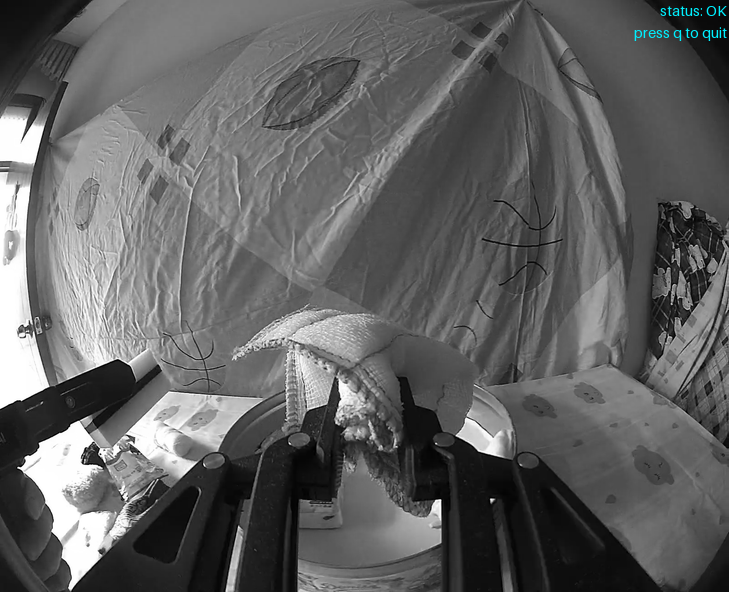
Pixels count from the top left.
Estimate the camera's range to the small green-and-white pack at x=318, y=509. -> It's 18 cm away.
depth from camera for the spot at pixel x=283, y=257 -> 36 cm from the camera.
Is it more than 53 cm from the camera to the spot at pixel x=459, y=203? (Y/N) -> N
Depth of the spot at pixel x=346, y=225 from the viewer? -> 34 cm or so.
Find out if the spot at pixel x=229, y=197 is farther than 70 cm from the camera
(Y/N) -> N
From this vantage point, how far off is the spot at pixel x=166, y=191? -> I'd estimate 34 cm.
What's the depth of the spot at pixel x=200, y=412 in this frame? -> It's 40 cm away.
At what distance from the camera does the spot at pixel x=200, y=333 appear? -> Approximately 39 cm.
